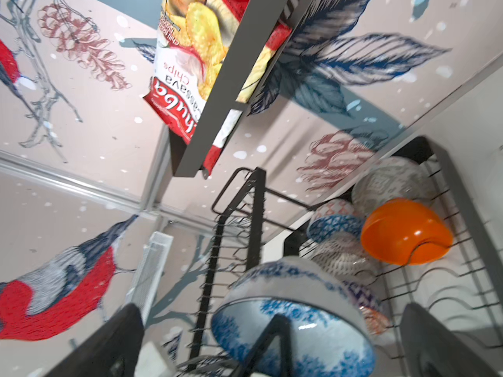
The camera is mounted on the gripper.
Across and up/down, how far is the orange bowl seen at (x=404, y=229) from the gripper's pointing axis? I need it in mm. It's 187 mm to the right and 153 mm down in the gripper's frame.
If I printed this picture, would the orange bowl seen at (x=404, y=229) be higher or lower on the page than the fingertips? In the picture, the orange bowl seen at (x=404, y=229) appears higher than the fingertips.
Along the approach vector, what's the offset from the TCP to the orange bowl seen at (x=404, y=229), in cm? It's 24 cm.
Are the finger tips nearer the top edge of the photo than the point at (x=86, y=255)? No.
